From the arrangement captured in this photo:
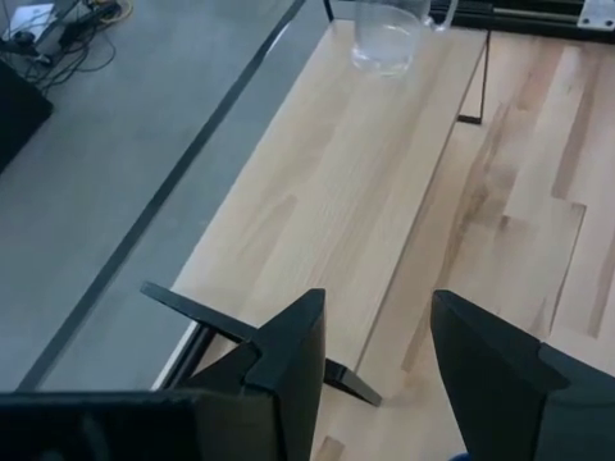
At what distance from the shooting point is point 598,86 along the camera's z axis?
54.3 cm

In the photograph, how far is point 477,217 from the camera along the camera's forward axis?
507mm

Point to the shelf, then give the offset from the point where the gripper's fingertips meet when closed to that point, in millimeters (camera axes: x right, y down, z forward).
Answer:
(338, 179), offset (12, -70, 301)

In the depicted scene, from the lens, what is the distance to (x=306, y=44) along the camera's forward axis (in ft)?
6.936

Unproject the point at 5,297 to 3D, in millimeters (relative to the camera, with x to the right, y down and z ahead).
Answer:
(-1273, 286, 1849)

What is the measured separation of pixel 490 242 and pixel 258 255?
11.11 inches

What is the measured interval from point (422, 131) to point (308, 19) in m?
2.080

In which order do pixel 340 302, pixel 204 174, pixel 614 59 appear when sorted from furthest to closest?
1. pixel 204 174
2. pixel 614 59
3. pixel 340 302

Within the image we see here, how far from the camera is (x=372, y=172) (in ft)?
1.321

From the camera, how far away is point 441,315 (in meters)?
0.095

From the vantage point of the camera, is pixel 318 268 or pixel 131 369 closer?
pixel 318 268

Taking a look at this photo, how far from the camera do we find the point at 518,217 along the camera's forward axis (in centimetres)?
49.0

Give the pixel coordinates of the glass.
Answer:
(386, 37)

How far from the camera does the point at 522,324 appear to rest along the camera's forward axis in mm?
431

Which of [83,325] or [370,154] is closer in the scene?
[370,154]

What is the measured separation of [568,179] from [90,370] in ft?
5.355

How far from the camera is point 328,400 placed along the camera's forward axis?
456mm

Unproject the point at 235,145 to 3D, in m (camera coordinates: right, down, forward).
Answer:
(-0.320, -0.382, 1.898)

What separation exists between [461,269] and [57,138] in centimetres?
240.3
